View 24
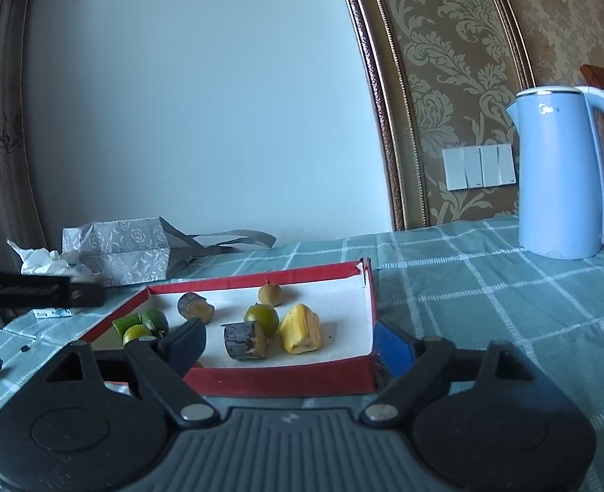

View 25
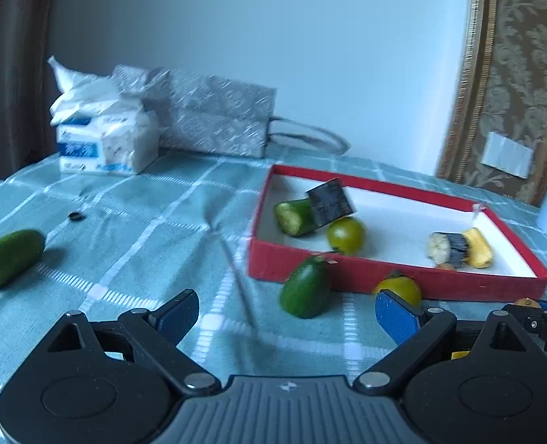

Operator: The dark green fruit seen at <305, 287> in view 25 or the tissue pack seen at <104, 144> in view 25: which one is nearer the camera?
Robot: The dark green fruit
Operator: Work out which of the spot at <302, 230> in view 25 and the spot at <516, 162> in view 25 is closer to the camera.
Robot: The spot at <302, 230> in view 25
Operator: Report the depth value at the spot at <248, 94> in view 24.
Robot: 71.5 centimetres
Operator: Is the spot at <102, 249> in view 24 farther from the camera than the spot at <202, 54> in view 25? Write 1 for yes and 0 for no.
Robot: 0
